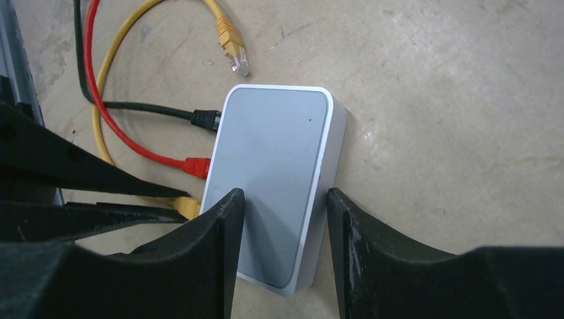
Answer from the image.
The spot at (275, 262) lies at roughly 5.5 inches from the camera.
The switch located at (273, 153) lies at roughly 5.9 inches from the camera.
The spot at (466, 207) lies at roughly 4.9 inches from the camera.
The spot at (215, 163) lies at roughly 6.5 inches from the camera.
